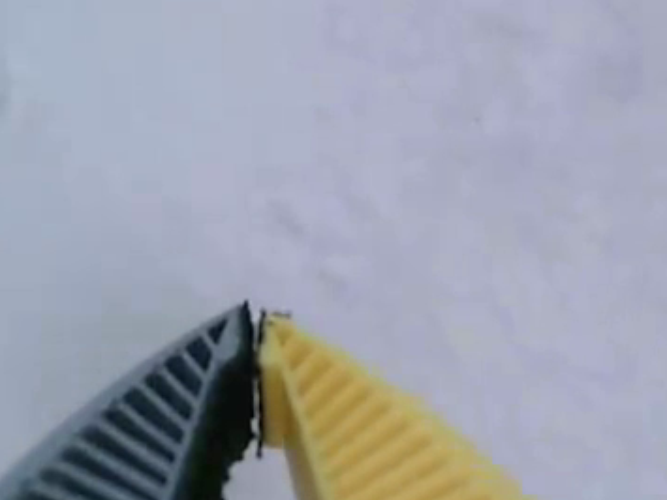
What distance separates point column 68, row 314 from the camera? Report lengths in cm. approximately 31.3 cm
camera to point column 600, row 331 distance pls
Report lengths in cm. approximately 22.1 cm
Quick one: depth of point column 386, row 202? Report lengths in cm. approximately 25.2 cm
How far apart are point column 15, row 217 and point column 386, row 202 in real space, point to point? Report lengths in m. approximately 0.159 m
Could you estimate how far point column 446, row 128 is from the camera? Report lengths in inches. approximately 9.5 in
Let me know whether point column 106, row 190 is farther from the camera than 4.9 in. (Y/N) Y
